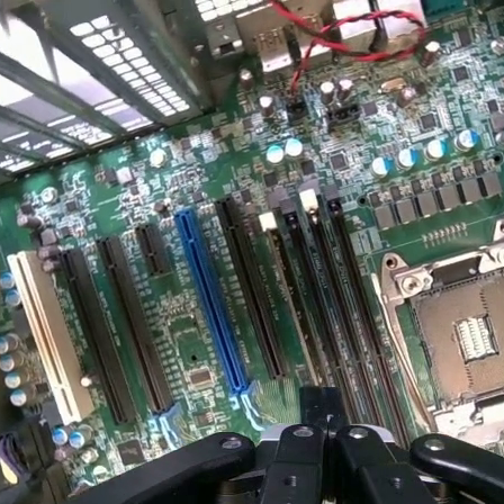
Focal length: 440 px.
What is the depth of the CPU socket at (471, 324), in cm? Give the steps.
Real span ≈ 8.5 cm
Opposite edges: (452, 256), (502, 431)
Apparent span = sqrt((502 - 452)^2 + (431 - 256)^2) = 182 px
Depth = focal length * real span / apparent span = 440 * 8.5 / 182 = 20.5 cm
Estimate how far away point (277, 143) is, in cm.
21.3
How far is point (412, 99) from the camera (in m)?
0.20
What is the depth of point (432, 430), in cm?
21.3
